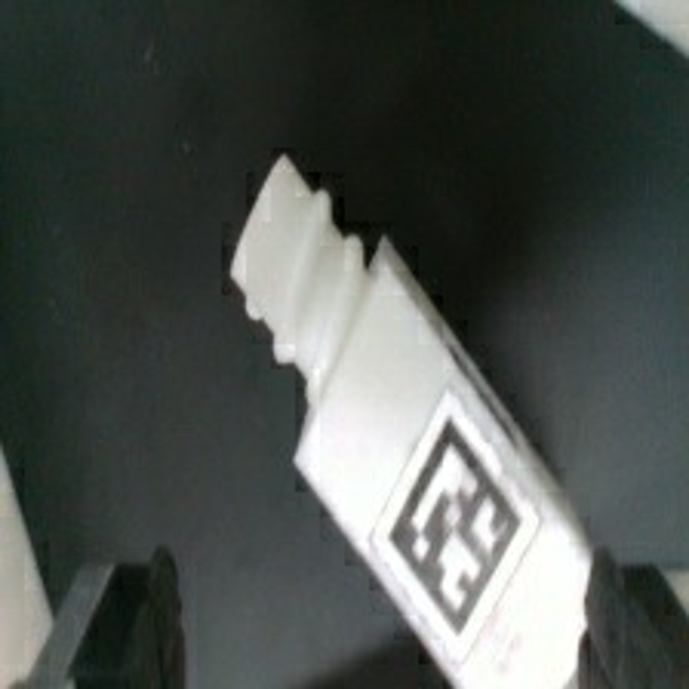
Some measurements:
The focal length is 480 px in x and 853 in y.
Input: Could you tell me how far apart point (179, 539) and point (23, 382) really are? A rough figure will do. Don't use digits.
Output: five centimetres
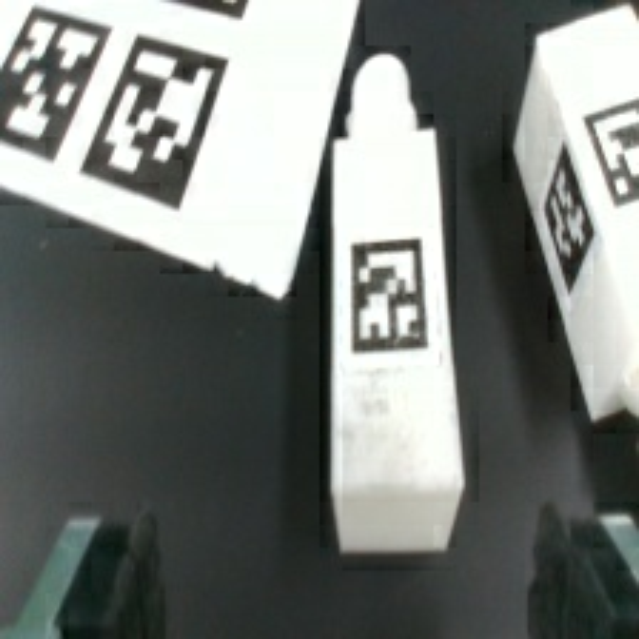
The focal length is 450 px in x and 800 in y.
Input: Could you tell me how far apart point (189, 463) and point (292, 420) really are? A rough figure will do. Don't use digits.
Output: three centimetres
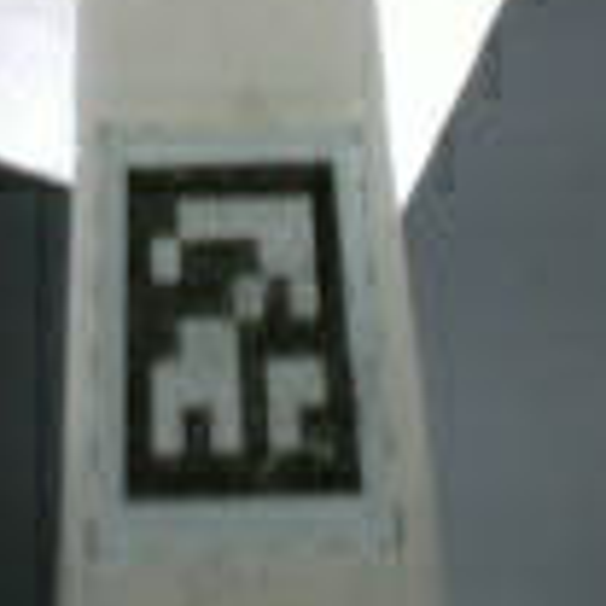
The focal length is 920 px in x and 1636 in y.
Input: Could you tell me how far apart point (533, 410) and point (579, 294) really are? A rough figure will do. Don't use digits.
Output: three centimetres
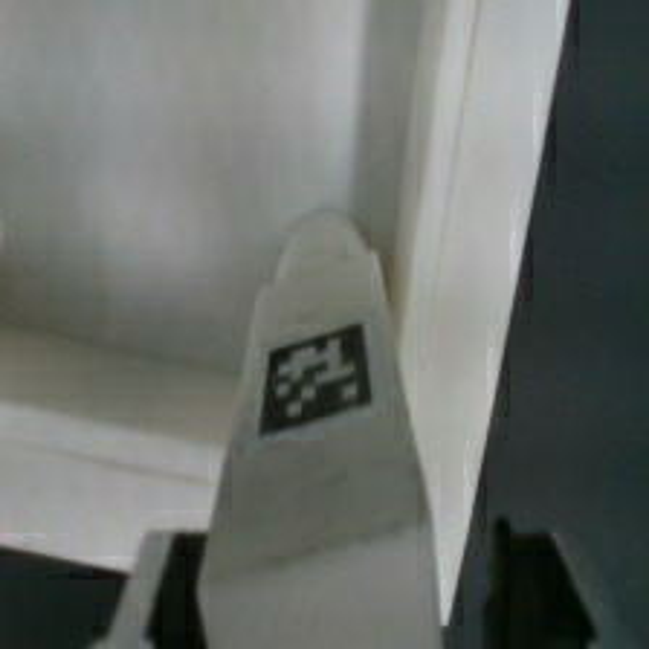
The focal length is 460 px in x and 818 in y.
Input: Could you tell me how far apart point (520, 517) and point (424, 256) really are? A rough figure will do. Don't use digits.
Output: nine centimetres
